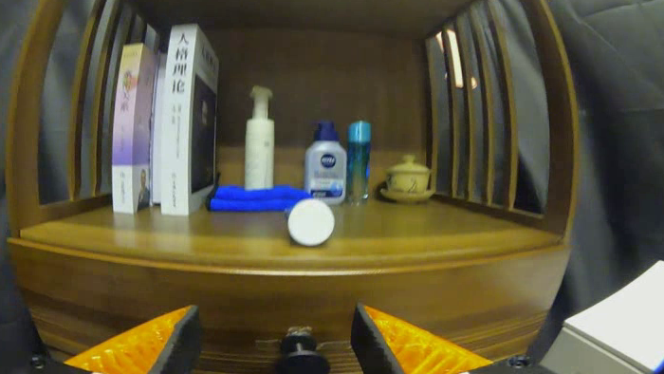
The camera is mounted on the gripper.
Operator: Measure how much further back the spot at pixel <308, 36> is relative to the wooden cabinet at <285, 290>. [cm]
Robot: 33 centimetres
Operator: Measure how much further back the small white jar at <311, 222> is relative to the round drawer knob at <301, 364>. [cm]
Robot: 7 centimetres
Operator: Measure how much further back the spot at pixel <70, 158> is relative to the spot at pixel <34, 114>. [cm]
Robot: 8 centimetres
Operator: Measure how much further back the spot at pixel <233, 120> is relative to the spot at pixel <469, 121>. [cm]
Robot: 8 centimetres
Operator: i need the depth for the spot at pixel <307, 298>
[cm]
Robot: 21 centimetres
Operator: What is the depth value of the spot at pixel <300, 223>? [cm]
Robot: 24 centimetres
